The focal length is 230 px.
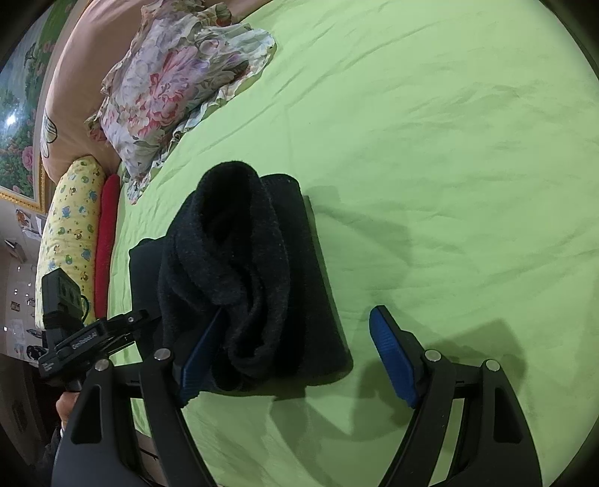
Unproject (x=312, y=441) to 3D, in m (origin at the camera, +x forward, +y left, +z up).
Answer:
(0.115, -0.010, -0.133)

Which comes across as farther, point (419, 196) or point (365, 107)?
point (365, 107)

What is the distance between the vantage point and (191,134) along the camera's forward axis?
0.313 metres

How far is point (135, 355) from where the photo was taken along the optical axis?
0.306 metres

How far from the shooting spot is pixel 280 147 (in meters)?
0.196

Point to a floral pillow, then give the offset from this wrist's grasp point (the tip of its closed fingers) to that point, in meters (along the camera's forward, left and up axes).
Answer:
(176,86), offset (0.135, 0.196, 0.295)

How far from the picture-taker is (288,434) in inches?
5.00

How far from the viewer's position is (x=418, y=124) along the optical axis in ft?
0.389

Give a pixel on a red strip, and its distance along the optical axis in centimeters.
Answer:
(107,240), 47.3 centimeters

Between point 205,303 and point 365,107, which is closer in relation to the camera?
point 205,303

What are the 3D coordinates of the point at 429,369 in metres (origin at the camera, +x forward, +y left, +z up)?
(0.063, -0.047, -0.043)

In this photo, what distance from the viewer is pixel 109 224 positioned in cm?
48.2

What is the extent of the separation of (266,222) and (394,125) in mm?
109

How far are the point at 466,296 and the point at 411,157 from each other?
0.278ft

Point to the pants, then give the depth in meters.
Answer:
(255, 270), 0.110 meters

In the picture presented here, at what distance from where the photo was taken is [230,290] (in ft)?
0.346

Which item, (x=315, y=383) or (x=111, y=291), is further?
(x=111, y=291)

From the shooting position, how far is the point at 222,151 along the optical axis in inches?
10.18

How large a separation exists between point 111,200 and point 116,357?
1.404ft

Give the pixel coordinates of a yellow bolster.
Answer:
(71,232)

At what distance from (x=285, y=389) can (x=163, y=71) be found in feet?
1.494
